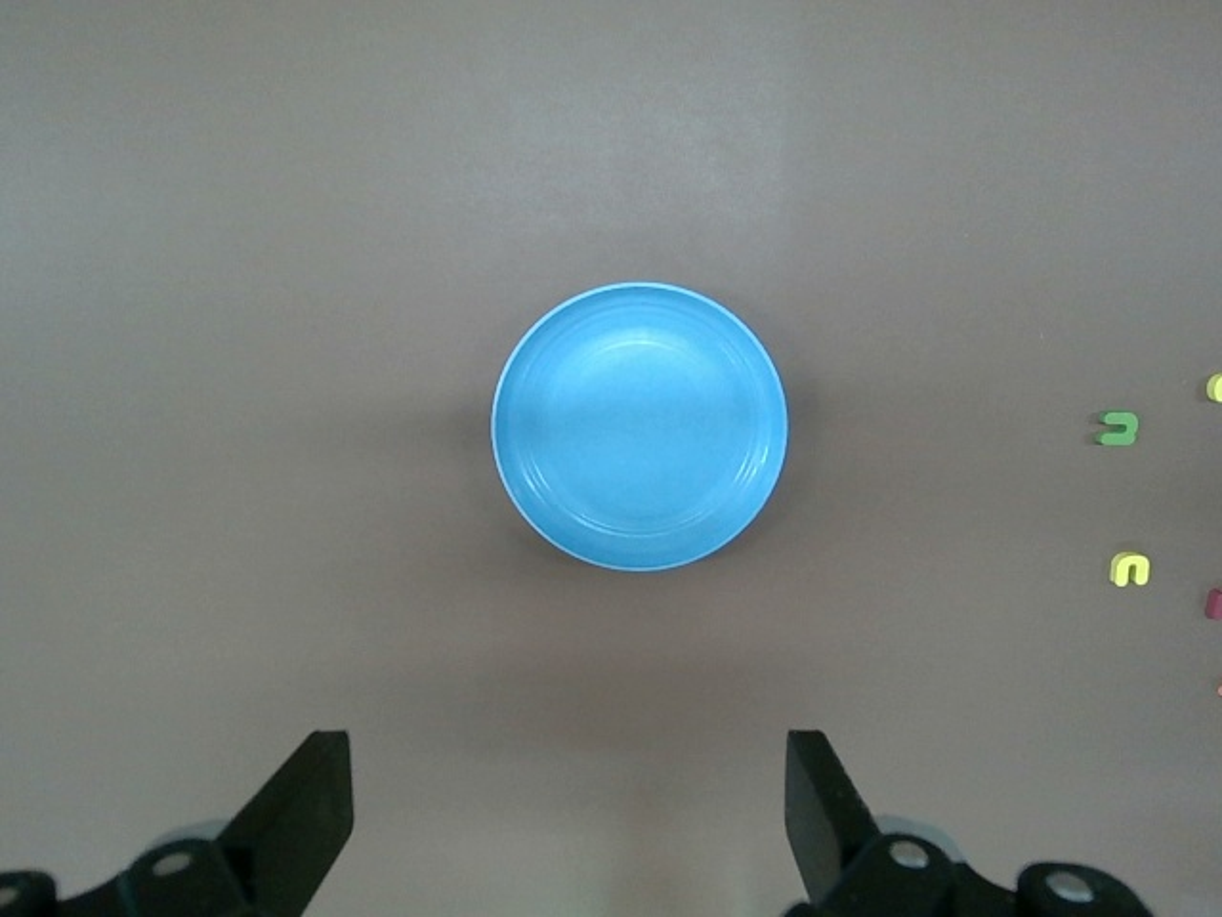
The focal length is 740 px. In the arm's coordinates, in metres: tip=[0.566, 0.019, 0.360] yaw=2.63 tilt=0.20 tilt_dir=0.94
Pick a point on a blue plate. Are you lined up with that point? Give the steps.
Blue plate: pixel (640, 428)
Going straight down, the gripper lands at: (613, 407)
Gap right in the picture ≈ 0.017 m
Gap up in the picture ≈ -0.014 m
Picture right, in the arm's axes = (cos(yaw), sin(yaw)) = (cos(2.63), sin(2.63)) = (-0.872, 0.490)
Picture up, in the arm's axes = (-sin(yaw), cos(yaw)) = (-0.490, -0.872)
Move = gap right × picture right + gap up × picture up = 0.017 × (-0.872, 0.490) + (-0.014) × (-0.490, -0.872) = (-0.008, 0.021) m
Goal = tip + move = (0.566, 0.019) + (-0.008, 0.021) = (0.558, 0.040) m
Distance to move = √((-0.008)² + 0.021²) = 0.022 m
Lined up (within 0.02 m)? 0.022 ≥ 0.02, so no
